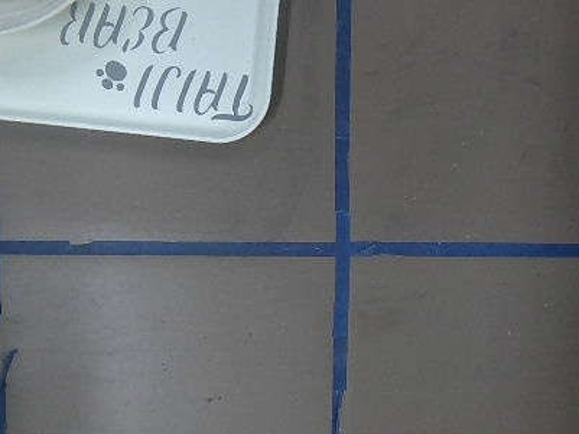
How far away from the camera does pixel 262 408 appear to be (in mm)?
478

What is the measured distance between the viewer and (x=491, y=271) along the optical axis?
0.46 metres

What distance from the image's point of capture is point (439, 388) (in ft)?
1.54

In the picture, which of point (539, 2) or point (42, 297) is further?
point (42, 297)

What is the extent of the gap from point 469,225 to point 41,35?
1.056 ft

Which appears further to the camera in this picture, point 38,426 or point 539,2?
point 38,426

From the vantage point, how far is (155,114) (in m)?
0.46

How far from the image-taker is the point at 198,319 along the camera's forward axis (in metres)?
0.47

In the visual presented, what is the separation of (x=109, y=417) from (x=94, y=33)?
269 millimetres

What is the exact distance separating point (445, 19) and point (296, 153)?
0.14m

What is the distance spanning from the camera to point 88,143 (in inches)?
18.48

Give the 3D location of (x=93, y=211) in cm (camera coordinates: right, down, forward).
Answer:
(-13.7, -0.4, 47.2)

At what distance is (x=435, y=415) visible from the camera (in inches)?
18.58

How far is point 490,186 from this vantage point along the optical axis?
457 millimetres

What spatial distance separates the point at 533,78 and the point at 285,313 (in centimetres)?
23.6

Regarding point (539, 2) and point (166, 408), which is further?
point (166, 408)

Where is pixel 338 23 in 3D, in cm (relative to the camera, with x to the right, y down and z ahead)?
(3.3, -13.1, 45.4)

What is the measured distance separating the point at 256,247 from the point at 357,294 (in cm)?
7.9

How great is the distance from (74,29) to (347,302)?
0.27 m

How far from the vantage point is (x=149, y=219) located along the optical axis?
0.47 metres

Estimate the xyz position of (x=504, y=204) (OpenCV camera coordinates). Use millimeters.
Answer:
(149, -9, 457)
